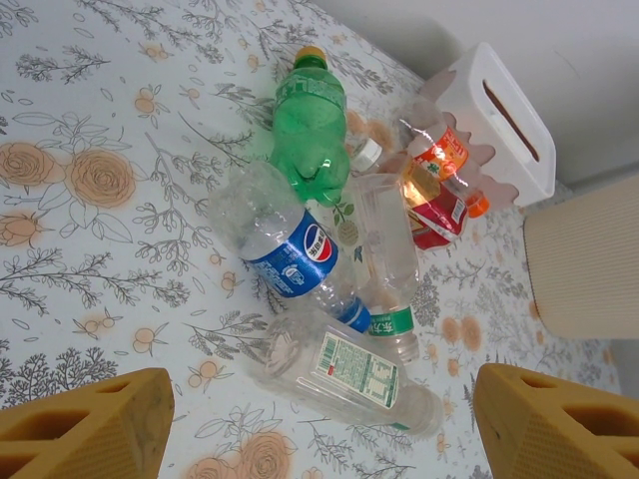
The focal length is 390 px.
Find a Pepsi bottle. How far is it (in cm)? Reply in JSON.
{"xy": [258, 217], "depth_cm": 24.7}
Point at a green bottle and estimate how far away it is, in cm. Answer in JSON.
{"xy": [310, 154], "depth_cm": 28.3}
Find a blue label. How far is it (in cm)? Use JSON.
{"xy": [301, 263], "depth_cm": 26.4}
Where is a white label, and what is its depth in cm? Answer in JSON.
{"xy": [346, 364], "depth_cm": 26.0}
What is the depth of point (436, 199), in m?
0.376
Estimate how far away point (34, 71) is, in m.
0.242
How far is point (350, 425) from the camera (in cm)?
32.1
